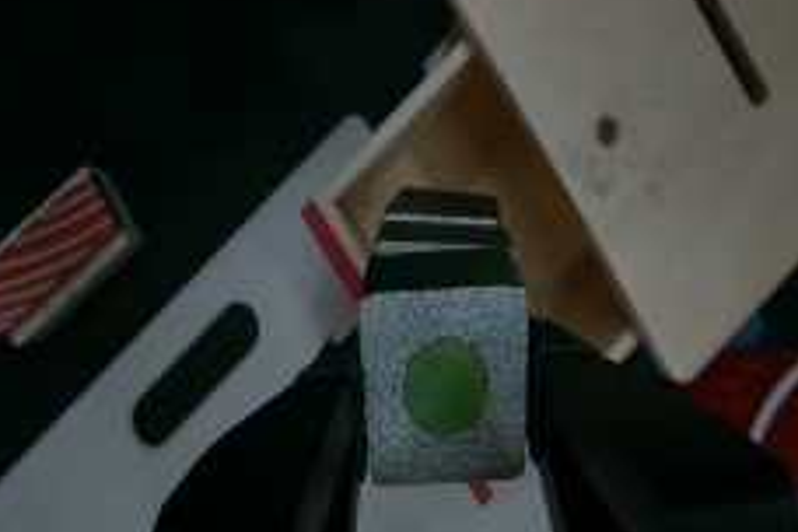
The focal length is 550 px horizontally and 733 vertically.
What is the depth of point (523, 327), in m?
0.115
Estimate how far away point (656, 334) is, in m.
0.216
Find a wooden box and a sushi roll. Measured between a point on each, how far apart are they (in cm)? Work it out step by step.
Wooden box: pixel (649, 78), depth ≈ 21.5 cm
Sushi roll: pixel (439, 351), depth ≈ 11.5 cm
Offset across the image ≈ 11.3 cm
Depth offset = 21.5 − 11.5 = 10.0 cm
Straight-line distance = √(offset across the image² + depth offset²) = √(11.3² + 10.0²) = 15.1 cm
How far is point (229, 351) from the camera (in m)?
0.312
